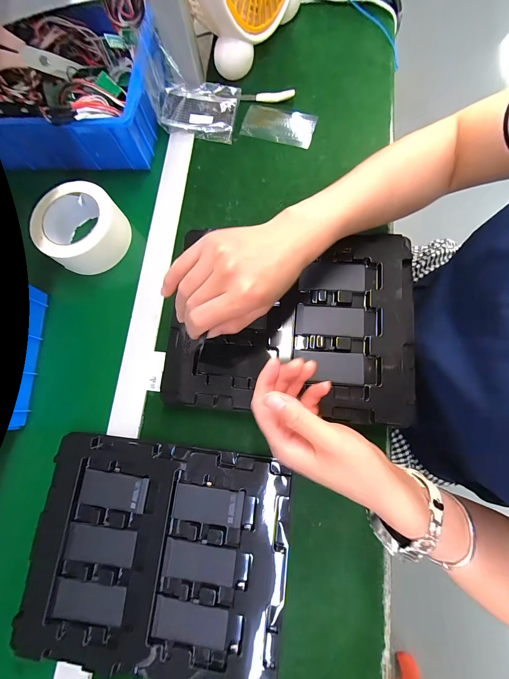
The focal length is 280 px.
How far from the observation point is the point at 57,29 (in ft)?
1.203

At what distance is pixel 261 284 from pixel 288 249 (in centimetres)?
4.7

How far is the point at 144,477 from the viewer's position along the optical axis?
1.069 feet

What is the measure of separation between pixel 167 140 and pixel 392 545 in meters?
0.573

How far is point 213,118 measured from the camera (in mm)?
433

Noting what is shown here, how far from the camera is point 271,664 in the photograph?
0.280 metres

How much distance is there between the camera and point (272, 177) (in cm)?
41.7

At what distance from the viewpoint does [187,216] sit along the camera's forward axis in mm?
412

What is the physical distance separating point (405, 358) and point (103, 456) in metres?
0.361

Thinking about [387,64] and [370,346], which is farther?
[387,64]

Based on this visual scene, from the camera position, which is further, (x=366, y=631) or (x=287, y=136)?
(x=287, y=136)

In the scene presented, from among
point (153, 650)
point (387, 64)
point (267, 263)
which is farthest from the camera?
point (387, 64)

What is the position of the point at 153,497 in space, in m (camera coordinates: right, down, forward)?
(-0.114, 0.178, 0.321)

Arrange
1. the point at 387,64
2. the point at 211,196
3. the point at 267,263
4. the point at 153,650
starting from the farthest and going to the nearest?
the point at 387,64 → the point at 211,196 → the point at 153,650 → the point at 267,263

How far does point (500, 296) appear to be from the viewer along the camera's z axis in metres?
0.216

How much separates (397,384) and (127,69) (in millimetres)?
527

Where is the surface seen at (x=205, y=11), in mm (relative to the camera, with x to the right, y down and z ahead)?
(-66, -442, 384)

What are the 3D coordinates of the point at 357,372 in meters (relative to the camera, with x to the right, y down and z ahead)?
(0.114, 0.037, 0.314)

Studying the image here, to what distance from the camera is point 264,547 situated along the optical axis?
297 millimetres

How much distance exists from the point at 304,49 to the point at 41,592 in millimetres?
837

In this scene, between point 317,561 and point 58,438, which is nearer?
point 317,561

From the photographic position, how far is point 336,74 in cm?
47.7

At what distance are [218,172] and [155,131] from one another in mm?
112
